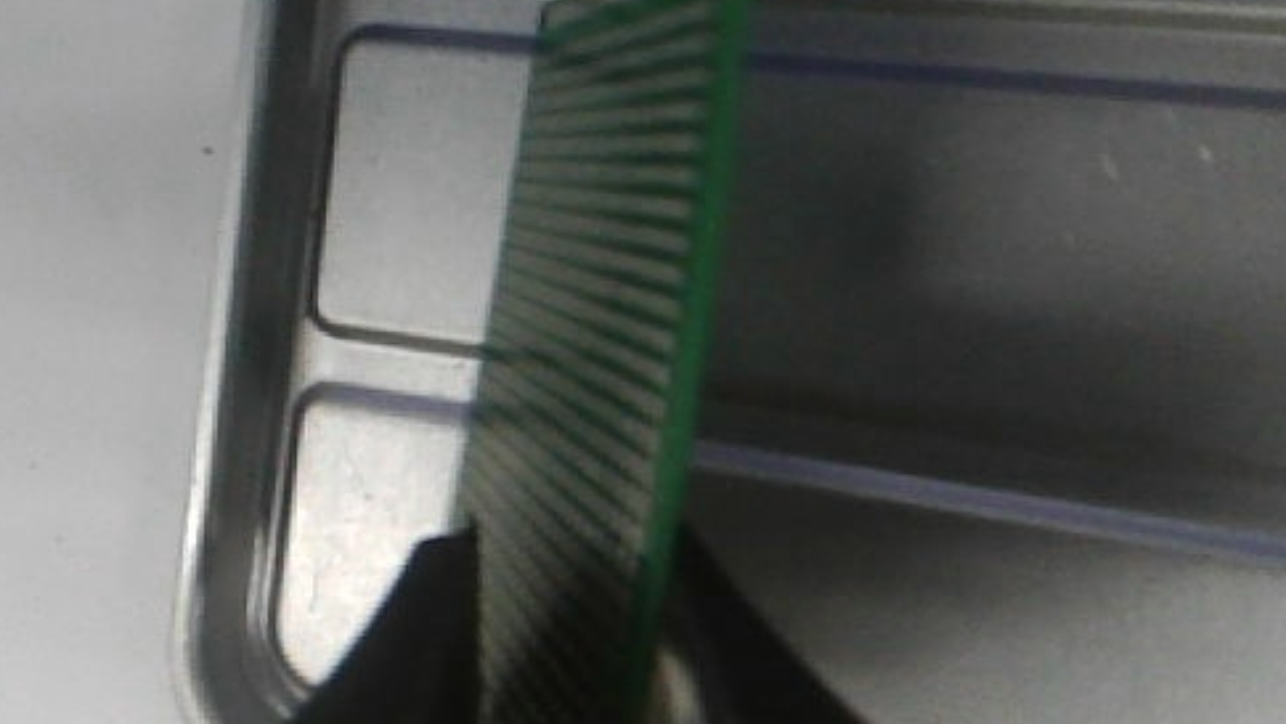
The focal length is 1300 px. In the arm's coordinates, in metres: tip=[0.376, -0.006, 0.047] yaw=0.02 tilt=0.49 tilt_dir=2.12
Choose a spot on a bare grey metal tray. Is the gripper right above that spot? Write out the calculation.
Bare grey metal tray: at (1046, 425)
Where the gripper would land: (561, 627)
Gap right in the picture: about 0.043 m
Gap up in the picture: about 0.015 m
Picture right, in the arm's axes = (cos(yaw), sin(yaw)) = (cos(0.02), sin(0.02)) = (1.000, 0.020)
Picture up, in the arm's axes = (-sin(yaw), cos(yaw)) = (-0.020, 1.000)
Move = gap right * picture right + gap up * picture up = 0.043 * (1.000, 0.020) + 0.015 * (-0.020, 1.000) = (0.043, 0.016) m
New position = tip + move = (0.376, -0.006) + (0.043, 0.016) = (0.419, 0.010) m
Distance to move = sqrt(0.043^2 + 0.016^2) = 0.046 m
Lined up (within 0.02 m)? 0.046 >= 0.02, so no
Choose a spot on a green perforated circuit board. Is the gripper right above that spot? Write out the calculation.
Green perforated circuit board: at (574, 473)
Where the gripper would land: (561, 627)
Gap right in the picture: about 0.001 m
Gap up in the picture: about 0.013 m
Picture right, in the arm's axes = (cos(yaw), sin(yaw)) = (cos(0.02), sin(0.02)) = (1.000, 0.020)
Picture up, in the arm's axes = (-sin(yaw), cos(yaw)) = (-0.020, 1.000)
Move = gap right * picture right + gap up * picture up = 0.001 * (1.000, 0.020) + 0.013 * (-0.020, 1.000) = (0.001, 0.013) m
New position = tip + move = (0.376, -0.006) + (0.001, 0.013) = (0.377, 0.007) m
Distance to move = sqrt(0.001^2 + 0.013^2) = 0.013 m
Lined up (within 0.02 m)? 0.013 < 0.02, so yes
